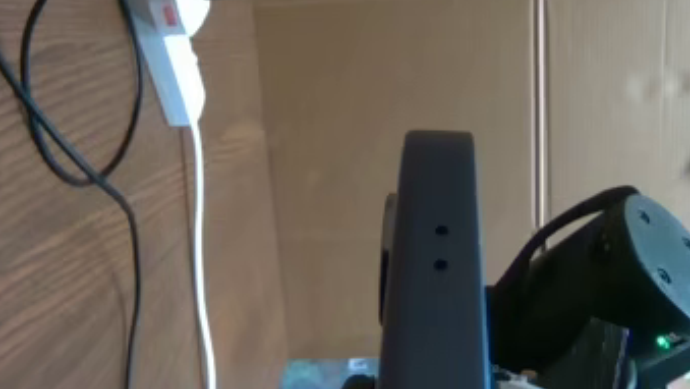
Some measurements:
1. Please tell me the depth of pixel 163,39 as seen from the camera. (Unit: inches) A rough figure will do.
Approximately 23 in.
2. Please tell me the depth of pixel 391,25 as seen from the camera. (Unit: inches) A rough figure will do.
Maybe 40 in.
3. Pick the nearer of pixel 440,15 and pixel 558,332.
It's pixel 558,332.
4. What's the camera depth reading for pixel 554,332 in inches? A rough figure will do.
Somewhere near 10 in.
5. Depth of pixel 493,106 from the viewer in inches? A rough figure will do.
Looks like 41 in.
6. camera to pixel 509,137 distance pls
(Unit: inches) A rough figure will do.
Close to 41 in.
